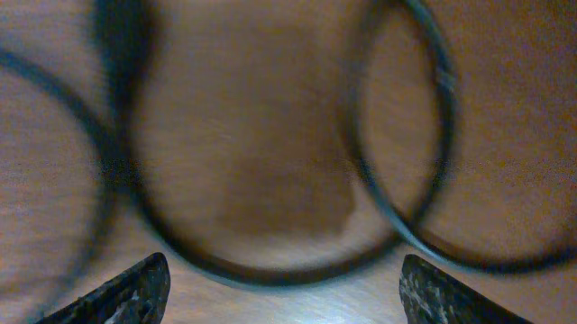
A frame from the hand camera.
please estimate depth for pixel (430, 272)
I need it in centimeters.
I'd say 7.7 centimetres.

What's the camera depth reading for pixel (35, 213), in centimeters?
11.3 centimetres or so.

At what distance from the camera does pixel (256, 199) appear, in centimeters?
The depth is 12.4 centimetres.

